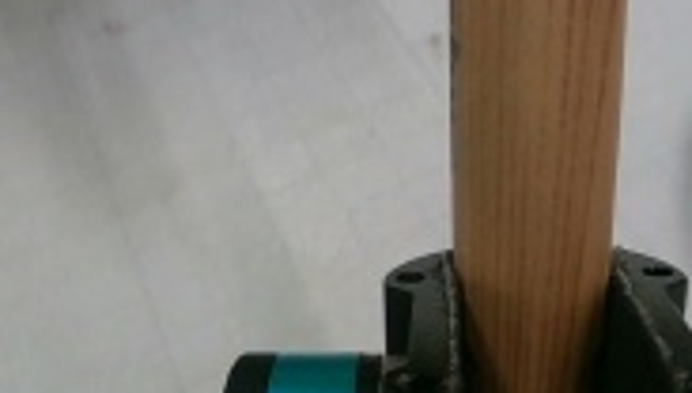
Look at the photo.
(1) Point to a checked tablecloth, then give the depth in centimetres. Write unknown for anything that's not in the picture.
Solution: unknown
